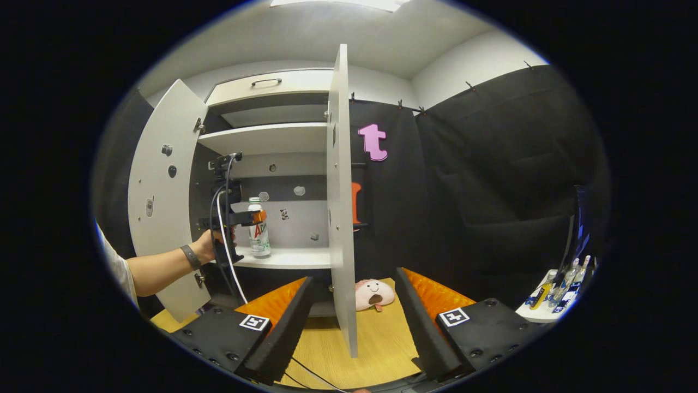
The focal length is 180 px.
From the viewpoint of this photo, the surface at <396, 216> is 1.027 m away.
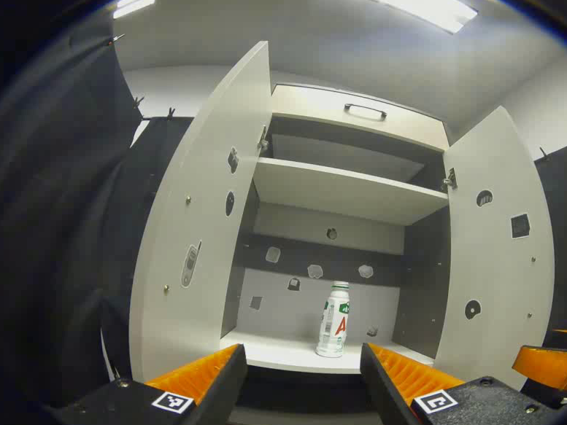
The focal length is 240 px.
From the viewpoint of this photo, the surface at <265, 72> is 0.390 m away.
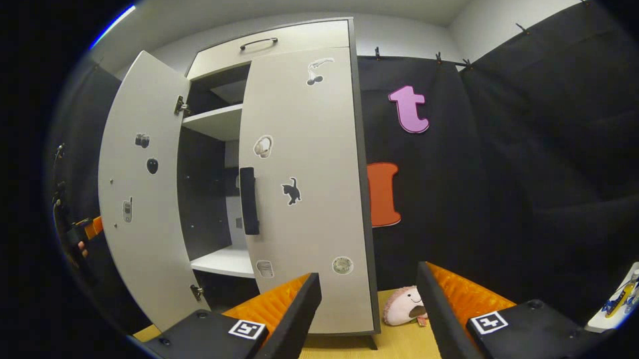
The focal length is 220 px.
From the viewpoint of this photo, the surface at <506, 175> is 0.707 m away.
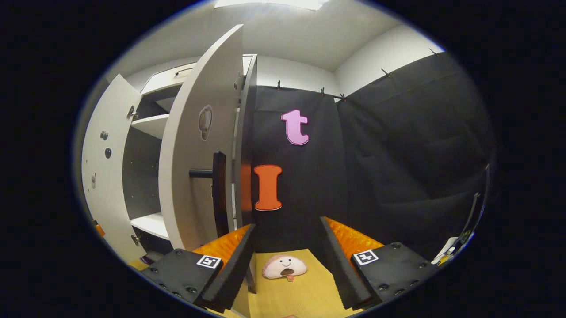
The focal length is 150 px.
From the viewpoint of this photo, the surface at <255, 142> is 0.872 m away.
